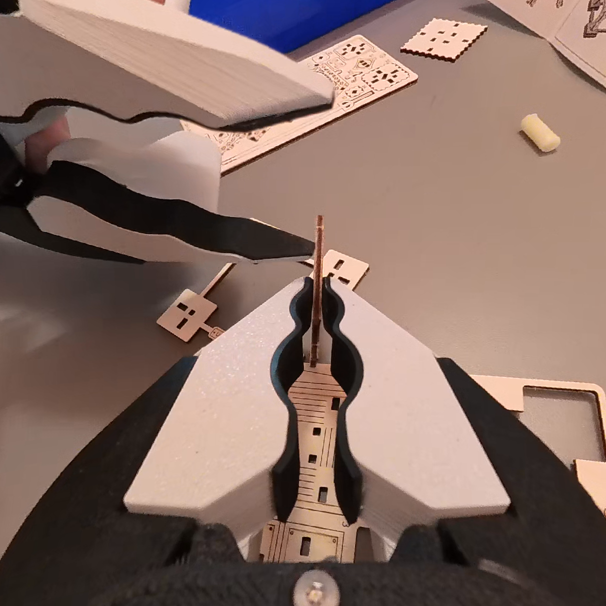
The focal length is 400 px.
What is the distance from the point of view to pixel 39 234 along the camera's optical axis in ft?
0.520

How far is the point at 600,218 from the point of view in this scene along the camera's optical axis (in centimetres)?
19.5

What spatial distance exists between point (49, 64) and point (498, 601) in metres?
0.128

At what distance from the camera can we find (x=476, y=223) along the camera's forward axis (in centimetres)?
21.0

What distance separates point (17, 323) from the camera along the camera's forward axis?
0.248 m

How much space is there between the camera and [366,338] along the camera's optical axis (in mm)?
100

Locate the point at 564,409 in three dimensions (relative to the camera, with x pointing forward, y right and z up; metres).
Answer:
(0.151, 0.101, -0.042)

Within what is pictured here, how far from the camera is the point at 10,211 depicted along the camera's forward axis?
148 mm

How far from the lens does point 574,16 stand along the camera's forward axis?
262 mm

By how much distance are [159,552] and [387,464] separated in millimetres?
38

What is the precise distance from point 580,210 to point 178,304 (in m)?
0.214

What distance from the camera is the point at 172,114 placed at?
9.7 cm

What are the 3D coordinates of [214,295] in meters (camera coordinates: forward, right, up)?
(0.224, -0.049, 0.003)

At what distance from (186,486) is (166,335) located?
0.525 feet

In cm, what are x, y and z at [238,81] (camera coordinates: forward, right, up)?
(9.1, -1.4, 4.9)

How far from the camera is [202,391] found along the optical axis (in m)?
0.085
